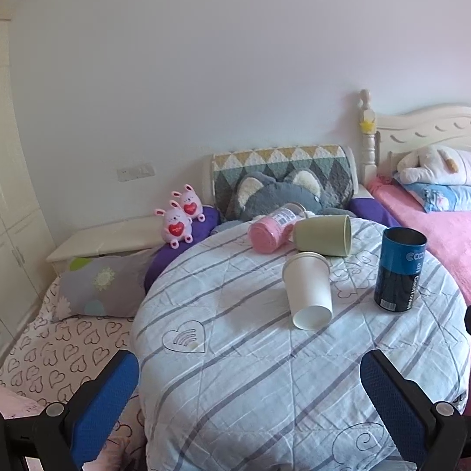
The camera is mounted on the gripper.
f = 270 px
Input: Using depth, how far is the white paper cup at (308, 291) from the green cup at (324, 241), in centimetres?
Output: 16 centimetres
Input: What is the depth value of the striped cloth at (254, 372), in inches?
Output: 12 inches
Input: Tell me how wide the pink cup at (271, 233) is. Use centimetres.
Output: 6 centimetres
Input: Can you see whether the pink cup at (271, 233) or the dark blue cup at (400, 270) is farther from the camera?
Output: The pink cup
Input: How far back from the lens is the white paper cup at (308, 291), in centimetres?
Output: 35 centimetres
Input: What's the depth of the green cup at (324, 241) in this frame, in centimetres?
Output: 47 centimetres
